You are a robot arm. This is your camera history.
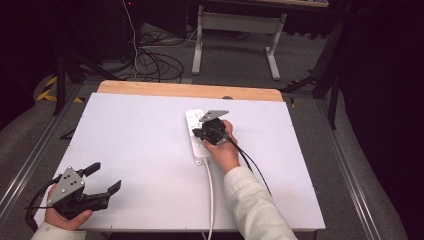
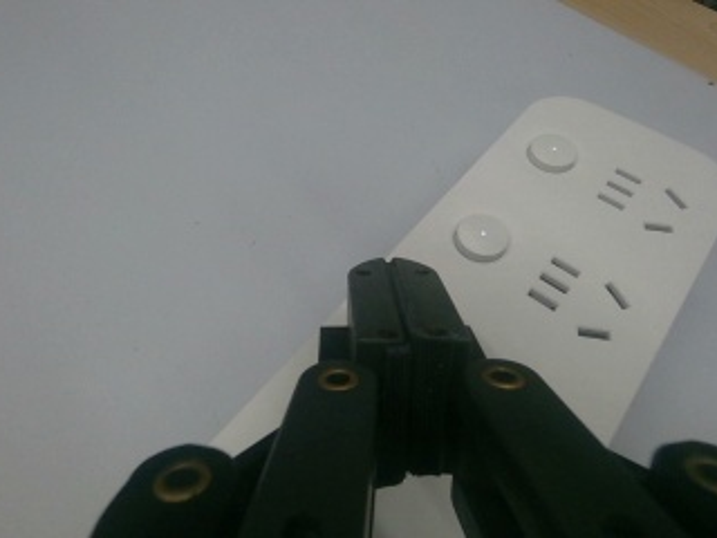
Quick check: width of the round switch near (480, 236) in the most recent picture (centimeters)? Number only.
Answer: 1.4
